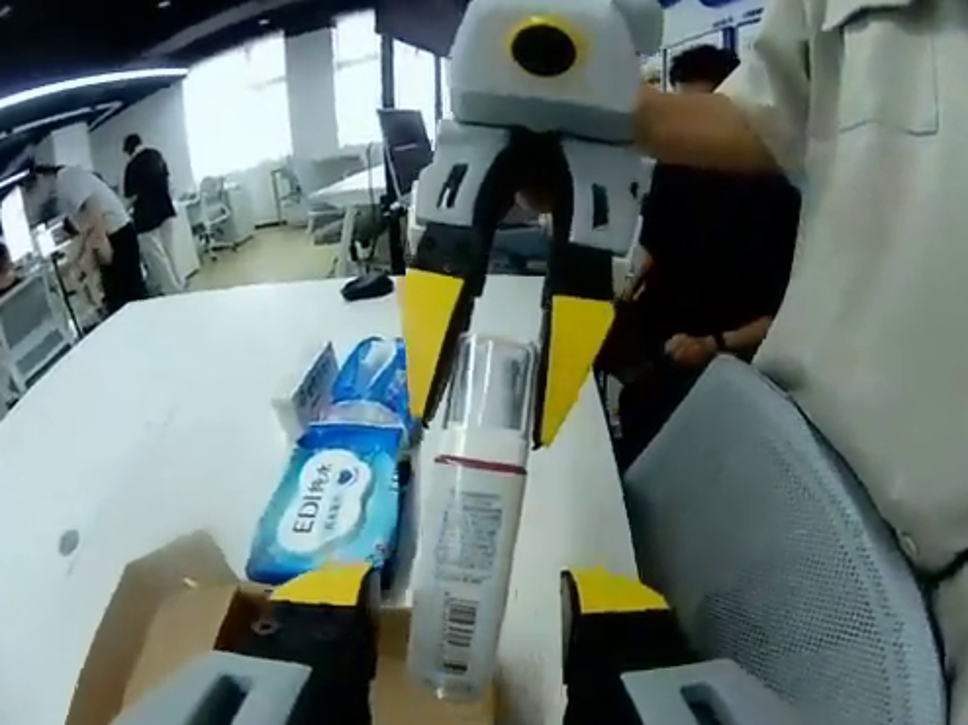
Between the cardboard shoe box and the white bottle, the more distant from the lens is the cardboard shoe box.
To fit around the white bottle, the fingers should spread 3 centimetres.
